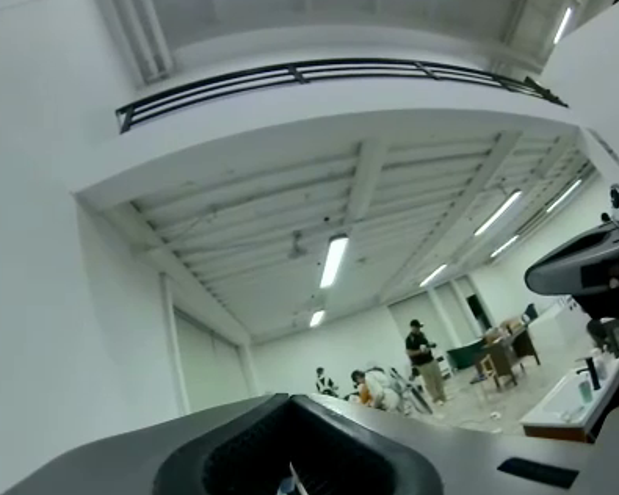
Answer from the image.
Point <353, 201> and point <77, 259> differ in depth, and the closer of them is point <77, 259>.
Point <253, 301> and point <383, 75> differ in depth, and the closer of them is point <383, 75>.
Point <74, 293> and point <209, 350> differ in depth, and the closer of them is point <74, 293>.
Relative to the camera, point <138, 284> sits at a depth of 1.52 m.
